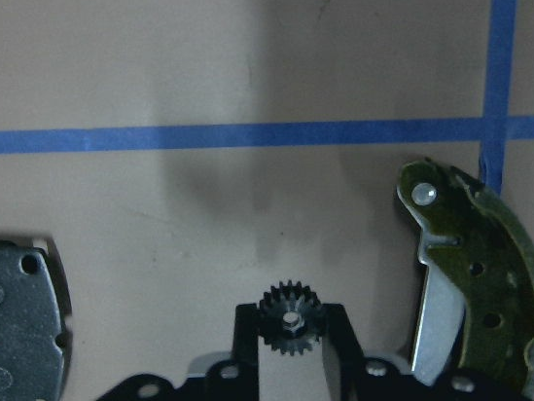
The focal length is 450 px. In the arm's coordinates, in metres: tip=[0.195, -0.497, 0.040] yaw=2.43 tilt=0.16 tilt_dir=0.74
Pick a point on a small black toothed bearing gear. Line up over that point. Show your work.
Small black toothed bearing gear: at (292, 309)
Spot straight below the gripper: (289, 331)
Offset right in the image ≈ 0.001 m
Offset up in the image ≈ 0.009 m
Image right, in the arm's axes = (cos(yaw), sin(yaw)) = (cos(2.43), sin(2.43)) = (-0.757, 0.653)
Image up, in the arm's axes = (-sin(yaw), cos(yaw)) = (-0.653, -0.757)
Move = offset right × image right + offset up × image up = 0.001 × (-0.757, 0.653) + 0.009 × (-0.653, -0.757) = (-0.007, -0.006) m
New position = tip + move = (0.195, -0.497) + (-0.007, -0.006) = (0.188, -0.503) m
Distance to move = √((-0.007)² + (-0.006)²) = 0.009 m
Lined up before moving (within 0.02 m)? 0.009 < 0.02, so yes
